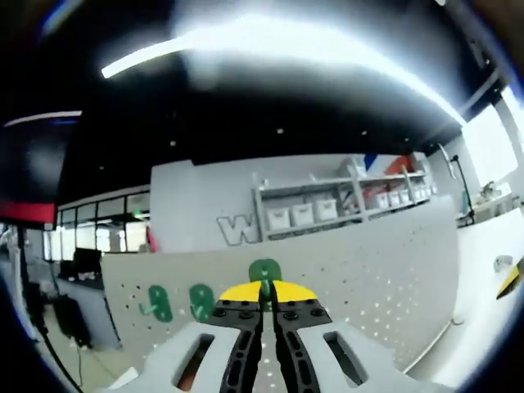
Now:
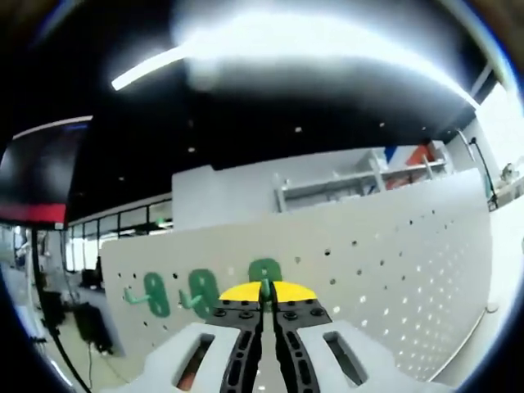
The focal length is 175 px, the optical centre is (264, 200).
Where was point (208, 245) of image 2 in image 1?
[205, 264]
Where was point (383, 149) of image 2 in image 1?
[363, 156]
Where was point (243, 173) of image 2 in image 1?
[222, 169]
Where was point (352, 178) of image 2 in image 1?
[330, 183]
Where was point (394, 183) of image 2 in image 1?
[371, 191]
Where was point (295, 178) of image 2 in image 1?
[273, 179]
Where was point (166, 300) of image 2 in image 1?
[169, 307]
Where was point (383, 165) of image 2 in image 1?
[362, 173]
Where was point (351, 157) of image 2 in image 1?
[330, 161]
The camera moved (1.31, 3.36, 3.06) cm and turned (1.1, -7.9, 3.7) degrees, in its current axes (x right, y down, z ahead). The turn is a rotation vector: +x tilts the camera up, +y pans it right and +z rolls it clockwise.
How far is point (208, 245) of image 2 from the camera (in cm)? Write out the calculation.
Match in image 1: (205, 264)
Lens distortion: too large to triangulate
Depth by eye ≈ 13.1 cm
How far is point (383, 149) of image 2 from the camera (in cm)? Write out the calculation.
Match in image 1: (363, 156)
Lens distortion: too large to triangulate
Depth by eye ≈ 298.9 cm
